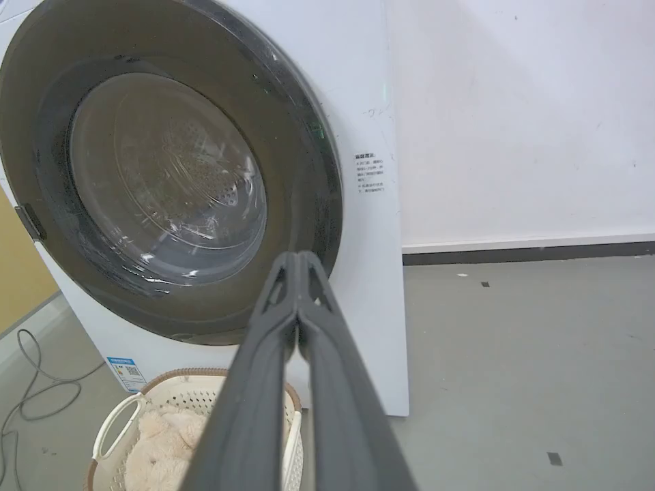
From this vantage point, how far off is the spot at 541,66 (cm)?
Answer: 76 cm
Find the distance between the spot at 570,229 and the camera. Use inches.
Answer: 36 in
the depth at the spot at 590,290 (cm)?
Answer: 86 cm
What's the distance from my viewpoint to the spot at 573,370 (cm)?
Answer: 68 cm
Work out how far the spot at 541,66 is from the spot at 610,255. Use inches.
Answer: 21 in
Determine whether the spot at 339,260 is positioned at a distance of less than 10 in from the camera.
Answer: No
